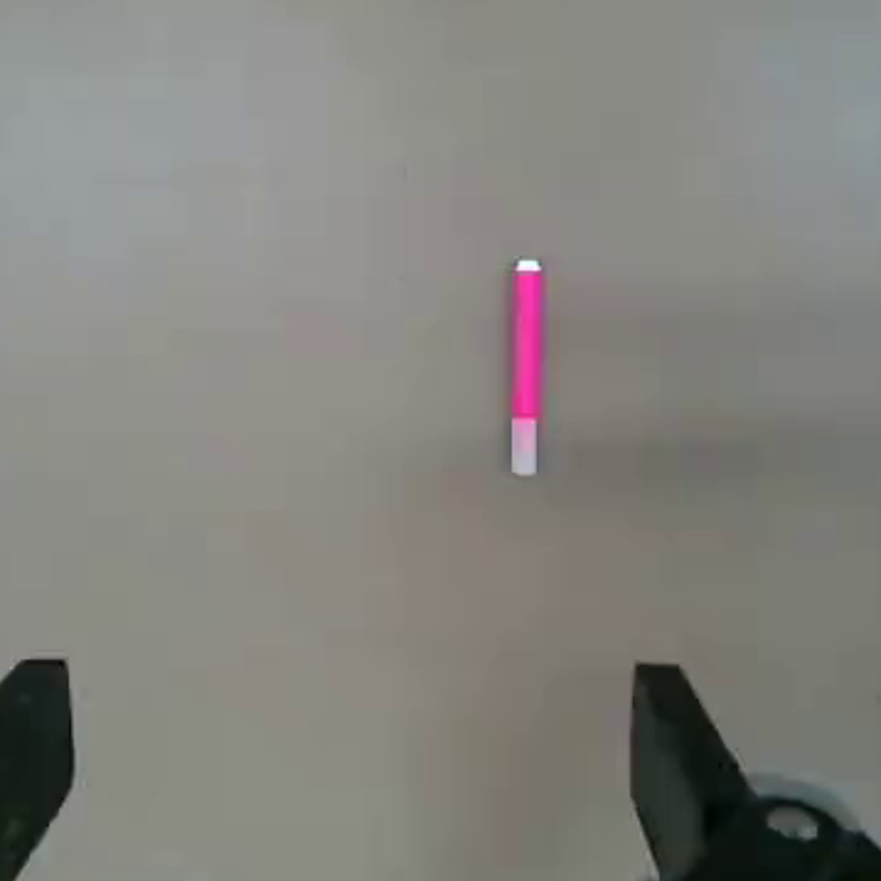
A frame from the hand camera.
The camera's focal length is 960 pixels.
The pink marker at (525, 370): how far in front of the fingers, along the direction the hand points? 435 mm.
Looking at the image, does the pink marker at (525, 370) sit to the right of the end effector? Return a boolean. True
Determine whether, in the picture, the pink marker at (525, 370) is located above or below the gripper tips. Above.
